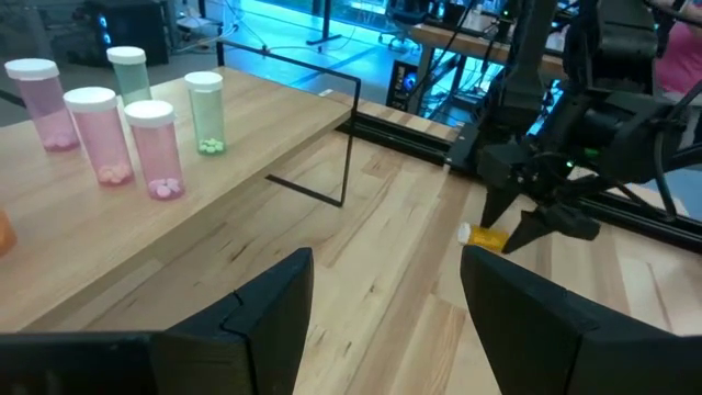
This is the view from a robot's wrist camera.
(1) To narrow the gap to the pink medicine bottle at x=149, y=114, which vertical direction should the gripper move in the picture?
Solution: Up.
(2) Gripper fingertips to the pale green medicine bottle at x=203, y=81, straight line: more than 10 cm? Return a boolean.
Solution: True
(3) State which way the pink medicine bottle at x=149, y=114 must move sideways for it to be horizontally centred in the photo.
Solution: Right.
